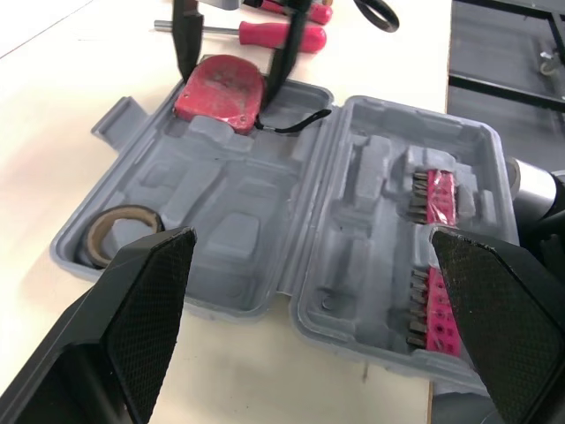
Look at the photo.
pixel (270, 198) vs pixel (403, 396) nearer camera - pixel (403, 396)
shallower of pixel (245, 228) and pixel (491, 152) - pixel (245, 228)
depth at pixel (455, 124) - 10 inches
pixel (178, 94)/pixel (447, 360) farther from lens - pixel (178, 94)
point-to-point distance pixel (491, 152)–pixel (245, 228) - 8 inches
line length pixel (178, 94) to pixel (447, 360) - 10 inches
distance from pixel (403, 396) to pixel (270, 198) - 5 inches
